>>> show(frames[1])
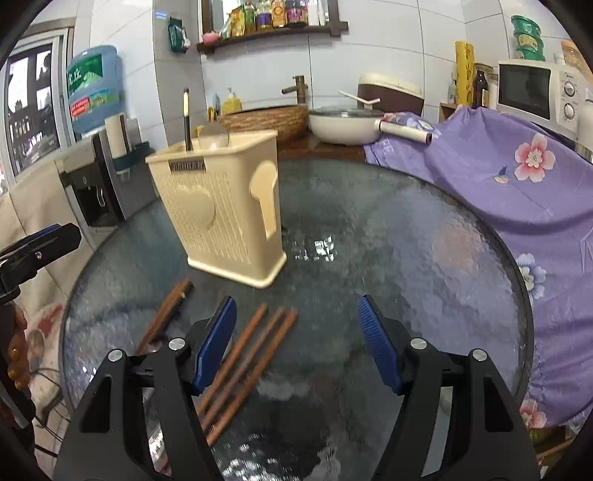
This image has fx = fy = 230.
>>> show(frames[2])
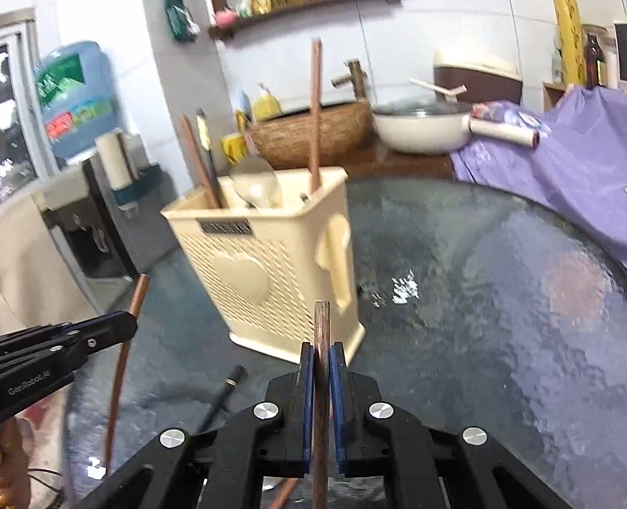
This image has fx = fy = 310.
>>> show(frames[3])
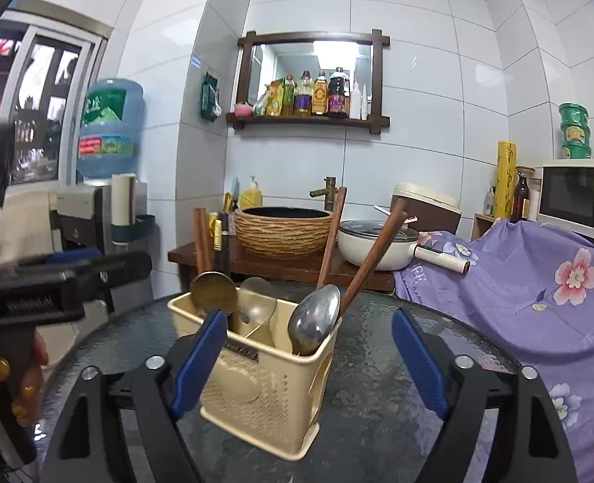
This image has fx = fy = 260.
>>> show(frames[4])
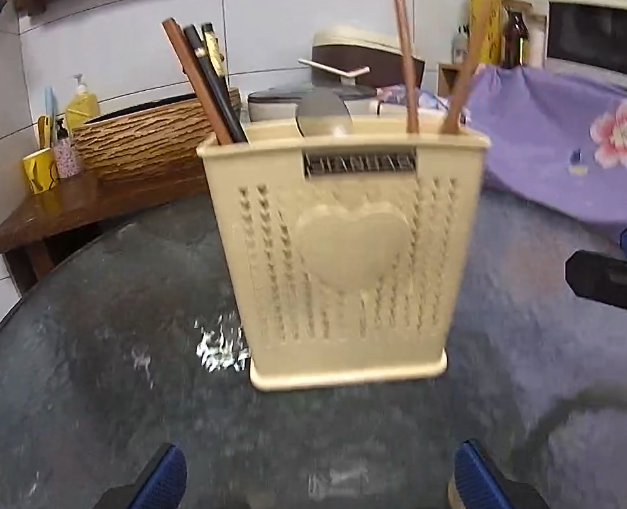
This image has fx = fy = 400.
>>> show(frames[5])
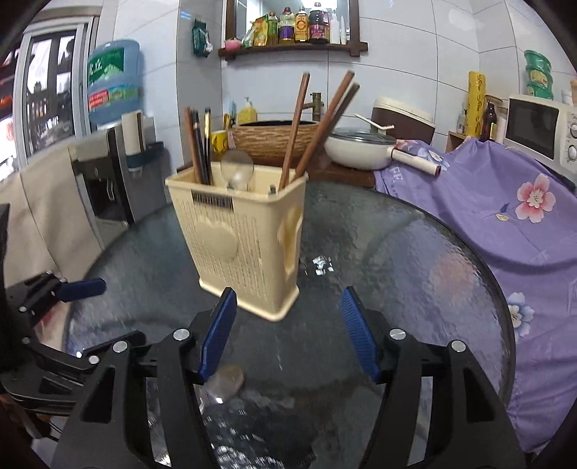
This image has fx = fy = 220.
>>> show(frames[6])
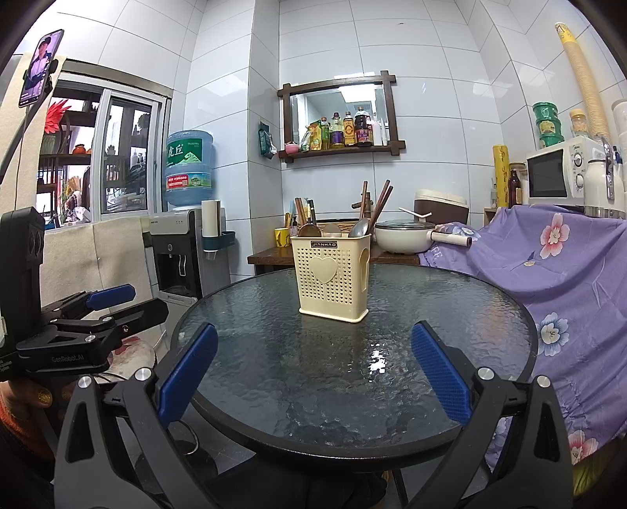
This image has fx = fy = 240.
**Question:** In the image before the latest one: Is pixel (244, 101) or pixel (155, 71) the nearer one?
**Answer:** pixel (155, 71)

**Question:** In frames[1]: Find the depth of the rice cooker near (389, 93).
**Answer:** about 732 mm

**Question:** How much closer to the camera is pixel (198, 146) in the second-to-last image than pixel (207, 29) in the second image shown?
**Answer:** 714 mm

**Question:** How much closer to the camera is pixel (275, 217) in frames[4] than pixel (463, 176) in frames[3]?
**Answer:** 829 mm

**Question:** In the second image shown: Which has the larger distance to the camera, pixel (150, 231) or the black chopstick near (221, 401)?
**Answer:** pixel (150, 231)

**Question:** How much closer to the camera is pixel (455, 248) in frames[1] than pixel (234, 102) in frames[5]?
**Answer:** 795 mm

